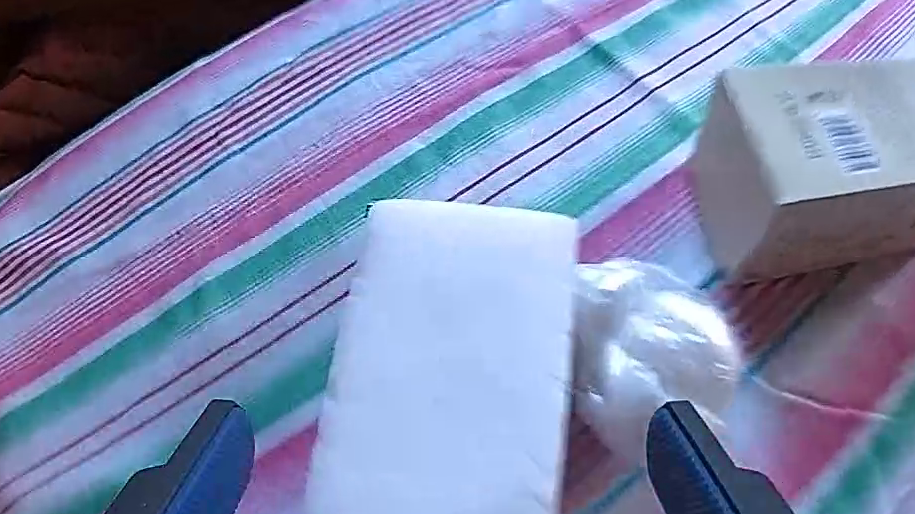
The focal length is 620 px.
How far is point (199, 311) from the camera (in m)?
0.196
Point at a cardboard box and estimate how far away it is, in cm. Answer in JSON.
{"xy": [814, 165], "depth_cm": 14.8}
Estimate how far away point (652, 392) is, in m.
0.136
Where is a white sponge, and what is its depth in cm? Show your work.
Pixel: (443, 421)
Edges: (329, 383), (568, 408)
Size in pixels = sqrt((568 - 329)**2 + (408 - 383)**2) = 240 px
Actual size ~ 5.6 cm
Depth = focal length * actual size / size in pixels = 620 * 5.6 / 240 = 14.5 cm
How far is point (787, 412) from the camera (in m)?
0.162
